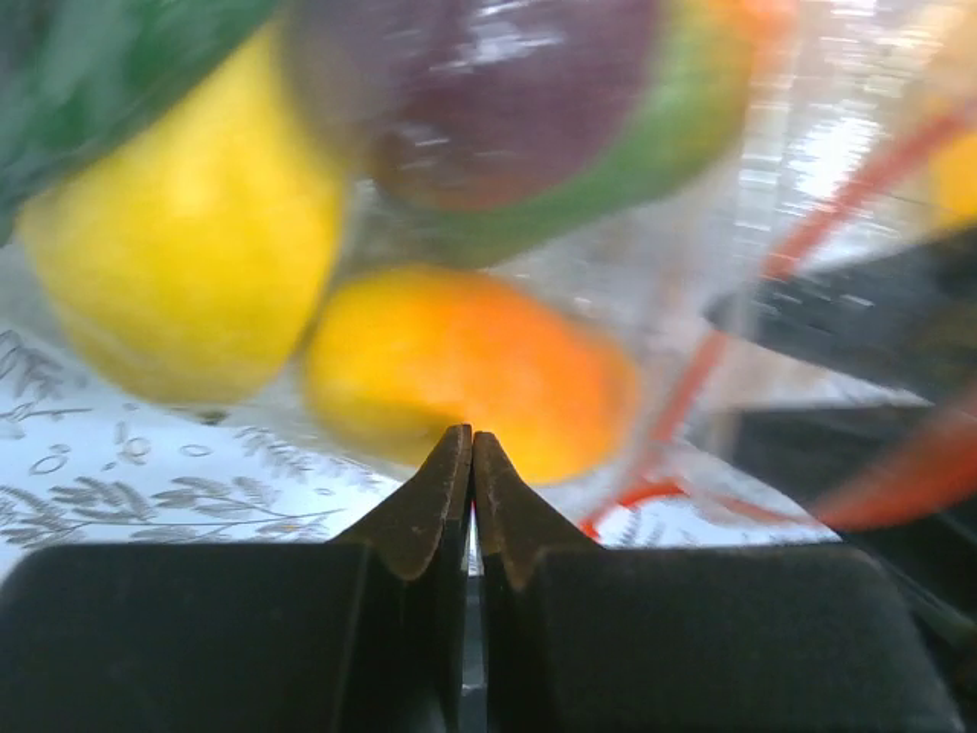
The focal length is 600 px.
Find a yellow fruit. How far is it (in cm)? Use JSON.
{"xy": [185, 252], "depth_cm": 12.9}
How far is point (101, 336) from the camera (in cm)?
14.3
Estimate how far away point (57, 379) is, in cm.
16.6
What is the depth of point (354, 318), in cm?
16.5
